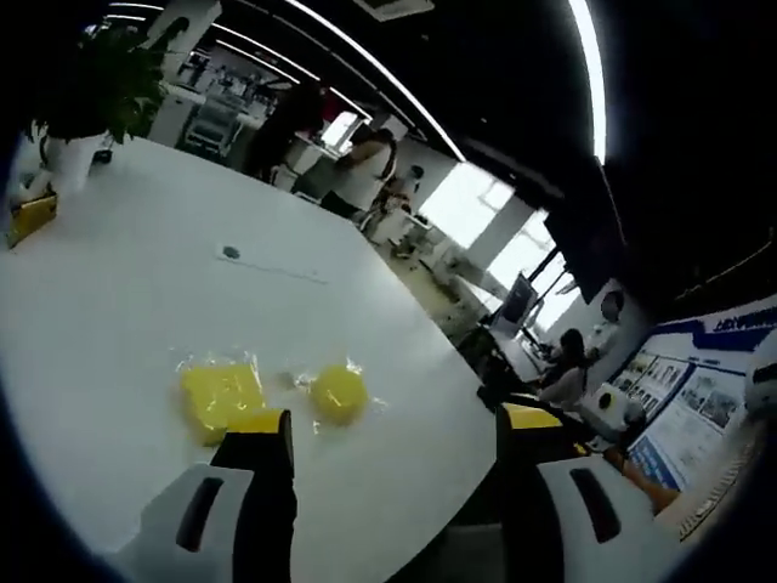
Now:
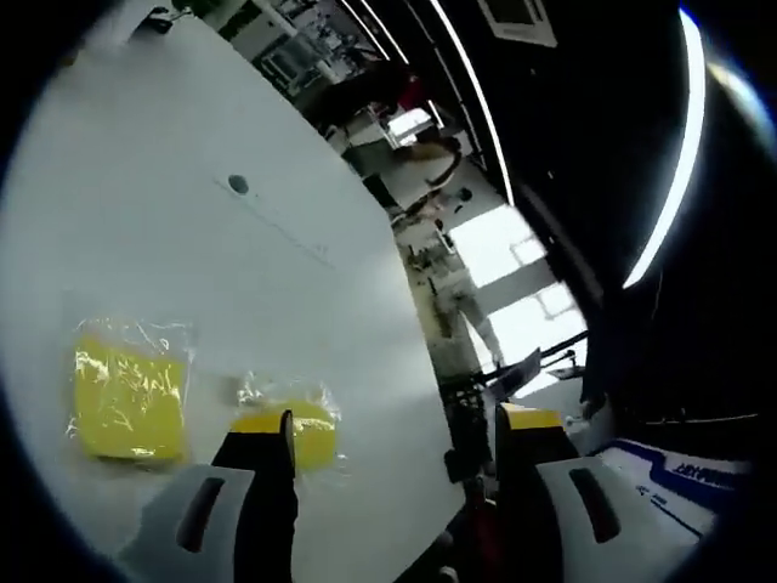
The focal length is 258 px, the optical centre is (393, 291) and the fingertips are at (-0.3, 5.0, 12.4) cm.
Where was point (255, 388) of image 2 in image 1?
[302, 374]
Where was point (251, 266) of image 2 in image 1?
[268, 302]
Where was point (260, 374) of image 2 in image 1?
[302, 365]
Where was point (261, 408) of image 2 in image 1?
[310, 386]
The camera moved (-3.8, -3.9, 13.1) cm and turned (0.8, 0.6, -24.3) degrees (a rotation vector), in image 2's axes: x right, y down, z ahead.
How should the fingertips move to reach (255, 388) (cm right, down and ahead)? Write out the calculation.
In image 1: (302, 374)
Lens distortion: too large to triangulate
Depth by eye ≈ 22.3 cm
Right of the camera ≈ -14.1 cm
Down from the camera ≈ 9.9 cm
From the fingertips = (right, down, depth) − fingertips = (-14.1, 9.9, 22.3) − (-0.3, 5.0, 12.4) = (-13.8, 4.9, 9.9) cm
If I closed now, would that point be between the fingertips? no
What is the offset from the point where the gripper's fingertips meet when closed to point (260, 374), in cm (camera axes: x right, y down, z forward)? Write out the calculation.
In image 1: (302, 365)
Lens distortion: too large to triangulate
Depth by eye ≈ 23.8 cm
Right of the camera ≈ -14.2 cm
Down from the camera ≈ 8.9 cm
From the fingertips = (right, down, depth) − fingertips = (-14.2, 8.9, 23.8) − (-0.3, 5.0, 12.4) = (-13.9, 3.9, 11.4) cm
If I closed now, would that point be between the fingertips? no
